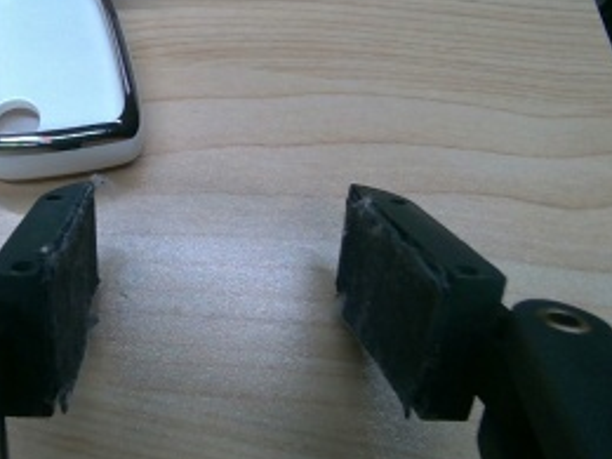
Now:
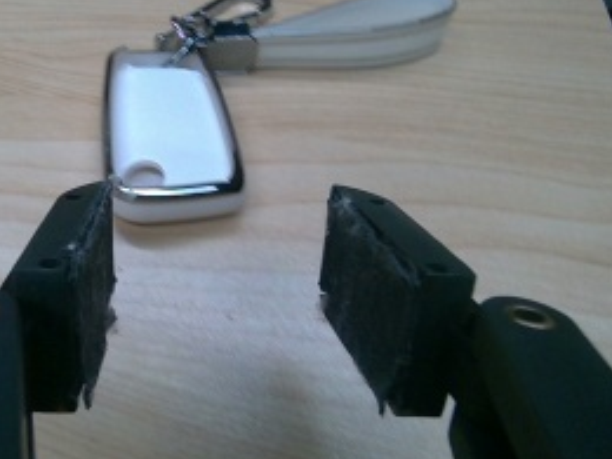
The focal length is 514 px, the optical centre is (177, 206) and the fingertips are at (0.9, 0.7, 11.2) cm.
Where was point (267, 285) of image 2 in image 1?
[172, 252]
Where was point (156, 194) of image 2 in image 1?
[29, 142]
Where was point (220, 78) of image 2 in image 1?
out of view
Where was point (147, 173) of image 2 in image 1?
[19, 116]
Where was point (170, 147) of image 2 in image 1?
[49, 83]
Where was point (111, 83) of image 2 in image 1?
out of view
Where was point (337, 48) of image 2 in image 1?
out of view
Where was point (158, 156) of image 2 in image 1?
[34, 95]
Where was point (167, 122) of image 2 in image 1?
[47, 53]
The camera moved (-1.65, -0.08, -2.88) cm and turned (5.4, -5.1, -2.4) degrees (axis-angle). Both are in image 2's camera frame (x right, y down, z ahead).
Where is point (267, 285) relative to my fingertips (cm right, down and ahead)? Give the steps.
Match in image 1: (172, 252)
Lens distortion: small
Without the rotation = (172, 252) rotated by (-5.4, 5.1, 2.4) degrees = (215, 302)
Disparity in x = 215 - 267 = -52 px
Pixels from centre = 215 - 177 = 38 px
Depth = (focal length · move right - pixels from centre · move ahead) / disparity = (514 · (-1.65) - 38 · (-2.88)) / (-52) = (-848.1 - (-109.44)) / (-52) = -738.66 / (-52) = 14.2 cm
Right of the camera = (x - centre x) · depth / focal length = (267 - 177) · 14.2 / 514 = 2.5 cm
Down from the camera = (y - centre y) · depth / focal length = (285 - 206) · 14.2 / 514 = 2.2 cm
Offset = (right, down, depth) - fingertips = (2.5, 2.2, 14.2) - (0.9, 0.7, 11.2) = (1.6, 1.5, 3.0) cm
Between the fingers? no
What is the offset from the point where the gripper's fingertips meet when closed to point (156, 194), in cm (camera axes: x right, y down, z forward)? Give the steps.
Match in image 1: (29, 142)
Lens distortion: small
Without the rotation = (29, 142) rotated by (-5.4, 5.1, 2.4) degrees = (80, 187)
Disparity in x = 80 - 156 = -76 px
Pixels from centre = 80 - 177 = -97 px
Depth = (focal length · move right - pixels from centre · move ahead) / disparity = (514 · (-1.65) - (-97) · (-2.88)) / (-76) = (-848.1 - 279.36) / (-76) = -1127.46 / (-76) = 14.8 cm
Right of the camera = (x - centre x) · depth / focal length = (156 - 177) · 14.8 / 514 = -0.6 cm
Down from the camera = (y - centre y) · depth / focal length = (194 - 206) · 14.8 / 514 = -0.3 cm
Offset = (right, down, depth) - fingertips = (-0.6, -0.3, 14.8) - (0.9, 0.7, 11.2) = (-1.5, -1.0, 3.6) cm
Between the fingers? no
